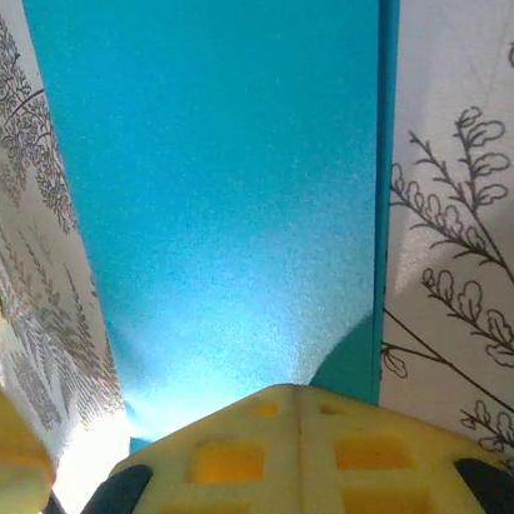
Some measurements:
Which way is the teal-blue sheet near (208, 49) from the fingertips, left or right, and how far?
With respect to the gripper tips, the lateral displacement of the teal-blue sheet near (208, 49) is 1.4 cm left.
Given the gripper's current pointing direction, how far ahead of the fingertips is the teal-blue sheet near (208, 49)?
The along-axis distance from the fingertips to the teal-blue sheet near (208, 49) works out to 0.6 cm.
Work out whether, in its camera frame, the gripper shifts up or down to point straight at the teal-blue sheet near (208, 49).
To face the teal-blue sheet near (208, 49) head-on, the arm should shift in its camera frame up.
